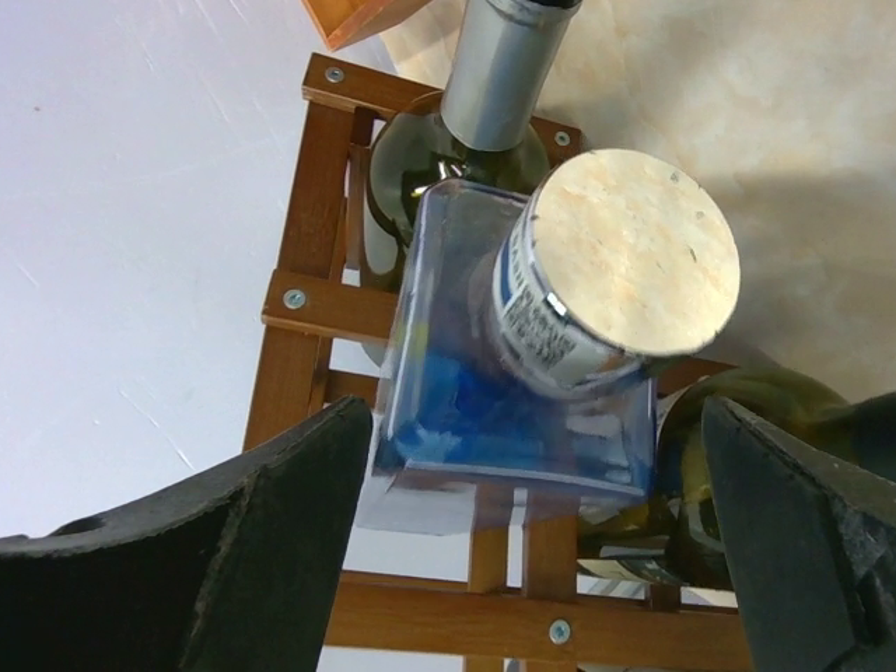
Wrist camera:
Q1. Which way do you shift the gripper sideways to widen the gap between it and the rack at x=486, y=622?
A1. right

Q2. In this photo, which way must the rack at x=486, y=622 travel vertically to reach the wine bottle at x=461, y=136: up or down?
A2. up

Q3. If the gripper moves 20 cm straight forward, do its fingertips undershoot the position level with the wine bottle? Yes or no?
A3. no

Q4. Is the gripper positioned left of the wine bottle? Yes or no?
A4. no

